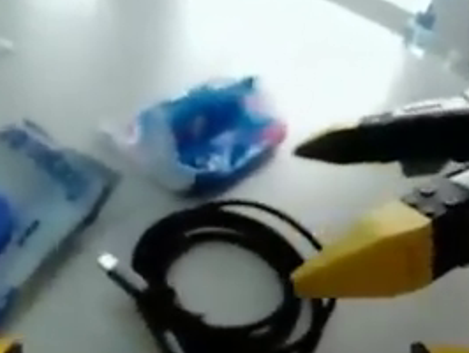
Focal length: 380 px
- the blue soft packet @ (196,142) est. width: 7 centimetres
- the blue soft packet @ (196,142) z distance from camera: 27 centimetres
